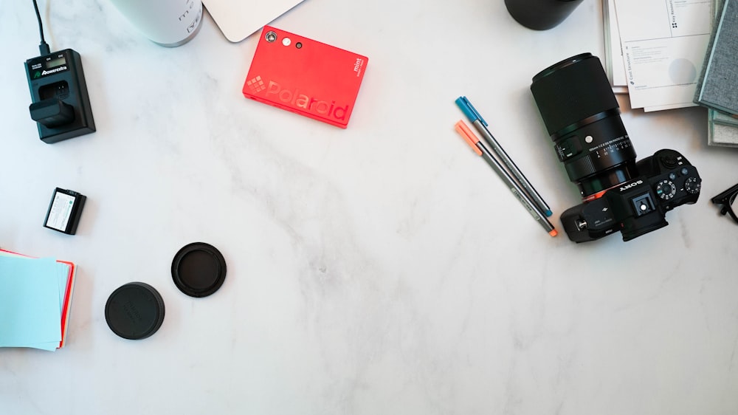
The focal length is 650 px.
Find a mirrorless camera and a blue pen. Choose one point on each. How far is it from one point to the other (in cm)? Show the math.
Mirrorless camera: pixel (606, 156), depth: about 65.2 cm
Blue pen: pixel (500, 151), depth: about 69.7 cm
Gap in the image plane: about 9.8 cm
Depth gap = 69.7 - 65.2 = 4.5 cm
Total distance = sqrt(gap in the image plane^2 + depth gap^2) = sqrt(9.8^2 + 4.5^2) = 10.8 cm
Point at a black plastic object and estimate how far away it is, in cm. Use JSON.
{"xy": [59, 96], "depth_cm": 70.2}
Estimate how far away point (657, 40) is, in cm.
70.4
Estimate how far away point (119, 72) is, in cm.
71.3
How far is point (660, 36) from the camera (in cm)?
70.4
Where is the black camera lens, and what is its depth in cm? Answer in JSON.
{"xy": [585, 124], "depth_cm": 65.4}
